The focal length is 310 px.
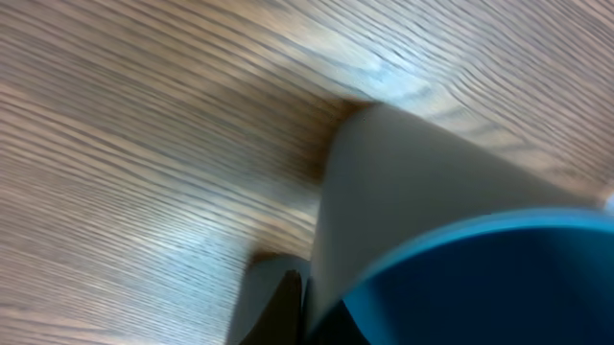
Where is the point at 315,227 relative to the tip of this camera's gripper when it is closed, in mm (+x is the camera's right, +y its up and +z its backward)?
(6, -8, -148)

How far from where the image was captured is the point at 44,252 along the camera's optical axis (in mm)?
229

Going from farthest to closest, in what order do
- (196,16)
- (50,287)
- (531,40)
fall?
(50,287) → (531,40) → (196,16)

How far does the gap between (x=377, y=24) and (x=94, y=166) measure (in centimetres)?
21.2

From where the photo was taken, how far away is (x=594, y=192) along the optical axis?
256 mm

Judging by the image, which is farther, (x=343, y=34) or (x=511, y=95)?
(x=511, y=95)

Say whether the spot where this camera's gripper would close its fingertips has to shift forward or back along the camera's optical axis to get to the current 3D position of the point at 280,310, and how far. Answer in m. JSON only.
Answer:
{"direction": "back", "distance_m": 0.027}

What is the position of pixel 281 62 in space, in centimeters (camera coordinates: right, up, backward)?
(-1.8, 7.2, -20.2)

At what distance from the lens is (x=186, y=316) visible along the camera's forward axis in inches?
10.23

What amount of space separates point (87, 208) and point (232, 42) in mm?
157

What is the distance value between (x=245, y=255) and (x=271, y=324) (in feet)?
0.627

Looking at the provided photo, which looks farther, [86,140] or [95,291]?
[95,291]

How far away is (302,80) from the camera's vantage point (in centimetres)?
20.6

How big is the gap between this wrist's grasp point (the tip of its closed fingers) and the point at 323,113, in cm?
14.2

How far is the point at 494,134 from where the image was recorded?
23.1cm

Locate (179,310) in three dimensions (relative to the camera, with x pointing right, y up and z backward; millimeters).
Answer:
(-107, -113, -257)

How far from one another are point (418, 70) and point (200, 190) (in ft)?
0.572

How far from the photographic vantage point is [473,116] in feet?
0.740

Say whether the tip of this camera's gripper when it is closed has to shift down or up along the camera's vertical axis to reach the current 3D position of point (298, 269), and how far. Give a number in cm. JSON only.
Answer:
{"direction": "down", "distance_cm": 4.2}

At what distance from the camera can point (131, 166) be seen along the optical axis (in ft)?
0.705

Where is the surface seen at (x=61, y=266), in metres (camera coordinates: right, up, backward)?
(-0.188, -0.071, -0.235)

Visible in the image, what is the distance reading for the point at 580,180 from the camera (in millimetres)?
251

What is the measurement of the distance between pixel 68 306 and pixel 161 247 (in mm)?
94

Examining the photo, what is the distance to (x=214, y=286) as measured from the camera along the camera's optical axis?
0.828 feet

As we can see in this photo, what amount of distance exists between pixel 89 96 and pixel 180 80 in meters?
0.059

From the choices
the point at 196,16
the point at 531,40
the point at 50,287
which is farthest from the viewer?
the point at 50,287

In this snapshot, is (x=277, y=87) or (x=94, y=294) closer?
(x=277, y=87)
